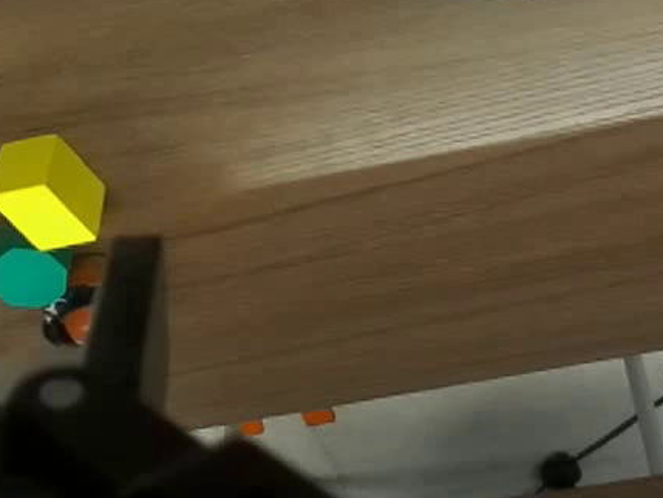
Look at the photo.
Q: How much extra depth does the point at (659, 371) have over the point at (164, 71)?
A: ~39.6 inches.
Q: How much extra depth does the point at (402, 314) have over the point at (489, 113)?
A: ~3.2 inches.
Q: How much extra depth does the point at (479, 453) have over the point at (23, 322)?
A: ~44.4 inches.
